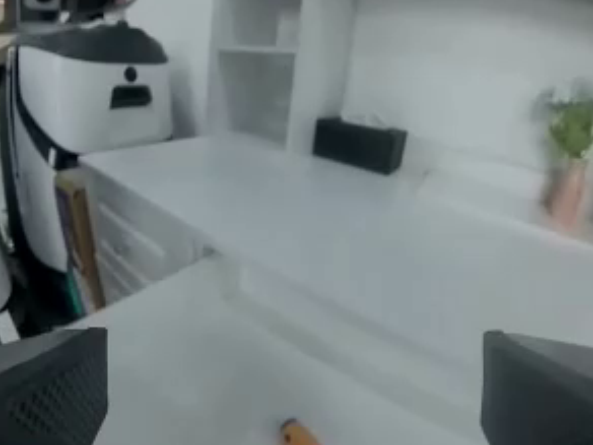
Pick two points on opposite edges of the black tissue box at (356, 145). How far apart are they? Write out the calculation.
Physical size ~ 22.0 cm
Edge pixels: (316, 138), (402, 153)
Apparent size = sqrt((402 - 316)**2 + (153 - 138)**2) = 87 px
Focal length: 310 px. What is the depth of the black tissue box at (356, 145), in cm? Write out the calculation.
Depth = focal length * physical size / apparent size = 310 * 22.0 / 87 = 78.4 cm
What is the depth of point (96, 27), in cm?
77.3
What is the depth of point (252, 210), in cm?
45.9
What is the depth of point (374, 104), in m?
0.84
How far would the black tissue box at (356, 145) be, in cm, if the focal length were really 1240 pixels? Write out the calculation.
Depth = focal length * physical size / apparent size = 1240 * 22.0 / 87 = 313.6 cm
